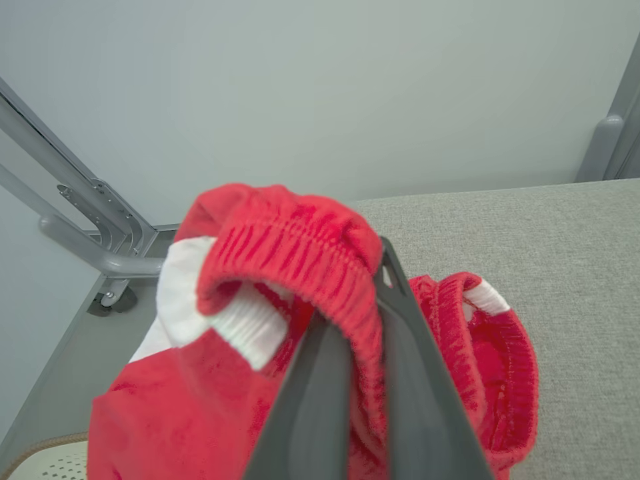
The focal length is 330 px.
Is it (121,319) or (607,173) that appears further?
(121,319)

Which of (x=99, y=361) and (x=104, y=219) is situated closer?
(x=99, y=361)

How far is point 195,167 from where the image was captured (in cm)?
70.1

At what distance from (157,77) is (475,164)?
0.560 m

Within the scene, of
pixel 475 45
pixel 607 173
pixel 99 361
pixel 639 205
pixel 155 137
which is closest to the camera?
pixel 639 205

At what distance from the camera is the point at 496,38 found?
391 millimetres

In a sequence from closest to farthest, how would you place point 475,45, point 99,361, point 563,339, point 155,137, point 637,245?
point 563,339 → point 637,245 → point 475,45 → point 155,137 → point 99,361

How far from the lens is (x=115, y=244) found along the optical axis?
0.827 metres

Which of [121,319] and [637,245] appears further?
[121,319]

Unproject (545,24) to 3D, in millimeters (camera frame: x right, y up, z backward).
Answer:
(284, 275, -364)

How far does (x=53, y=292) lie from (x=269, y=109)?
57.1cm

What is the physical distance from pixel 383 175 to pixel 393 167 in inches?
1.14

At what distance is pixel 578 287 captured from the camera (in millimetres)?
195

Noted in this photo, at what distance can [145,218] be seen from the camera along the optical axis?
0.888 m

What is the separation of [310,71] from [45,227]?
602 millimetres

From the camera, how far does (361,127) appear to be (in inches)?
21.36

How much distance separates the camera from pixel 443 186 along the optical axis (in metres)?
0.605

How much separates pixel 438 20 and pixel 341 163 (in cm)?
28.5

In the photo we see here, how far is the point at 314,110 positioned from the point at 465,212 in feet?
1.157

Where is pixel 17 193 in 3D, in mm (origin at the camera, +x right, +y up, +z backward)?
(-553, 86, -629)

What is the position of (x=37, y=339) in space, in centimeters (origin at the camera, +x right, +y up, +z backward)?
(-54.0, -19.0, -66.6)

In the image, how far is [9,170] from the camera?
2.022 feet

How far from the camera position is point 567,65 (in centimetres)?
39.5
